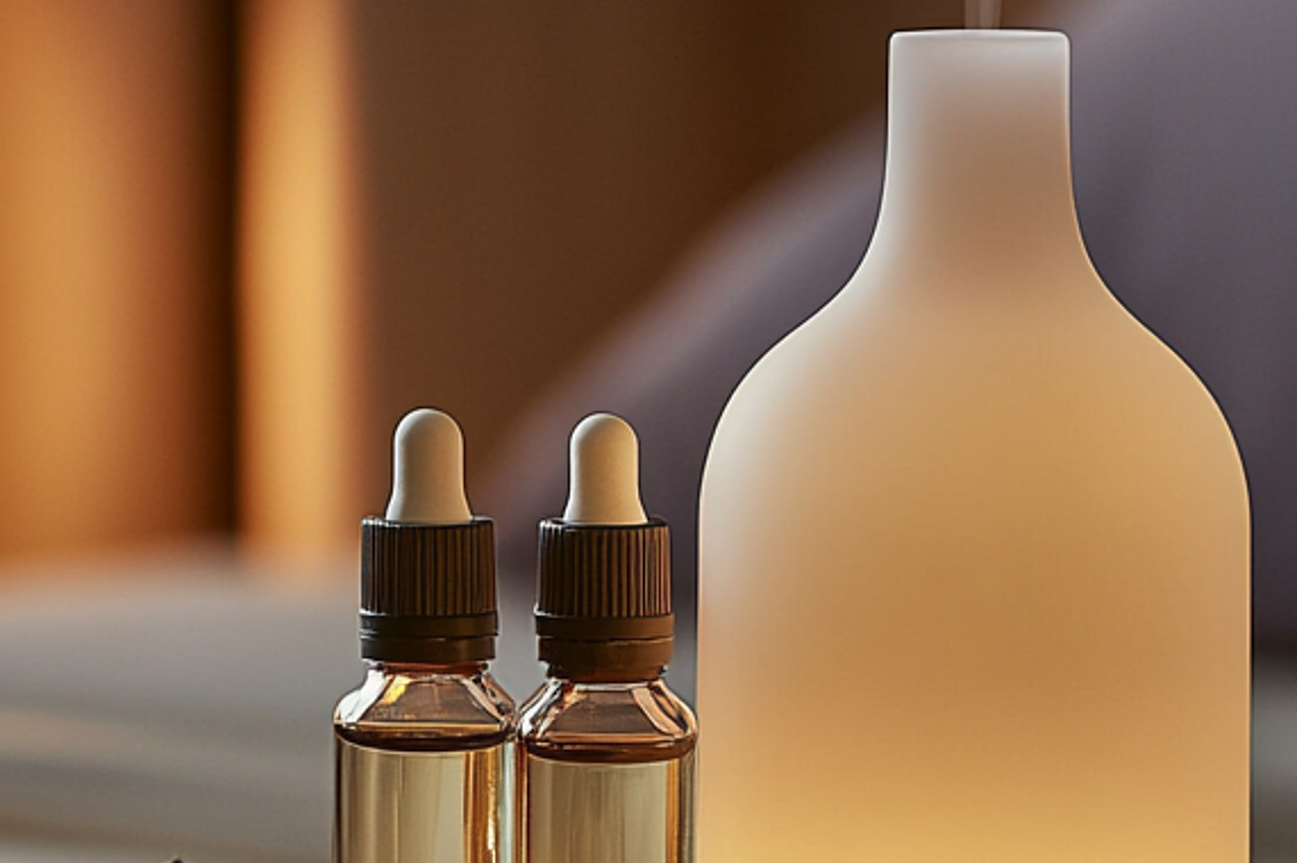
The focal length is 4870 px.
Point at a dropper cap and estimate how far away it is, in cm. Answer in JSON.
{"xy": [605, 568], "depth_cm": 70.3}
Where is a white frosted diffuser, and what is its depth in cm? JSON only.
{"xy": [975, 682], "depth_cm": 69.1}
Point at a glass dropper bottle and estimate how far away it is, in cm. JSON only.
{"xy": [605, 784], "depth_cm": 71.3}
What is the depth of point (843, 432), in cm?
70.4
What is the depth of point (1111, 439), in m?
0.697
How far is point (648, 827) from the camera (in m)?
0.715
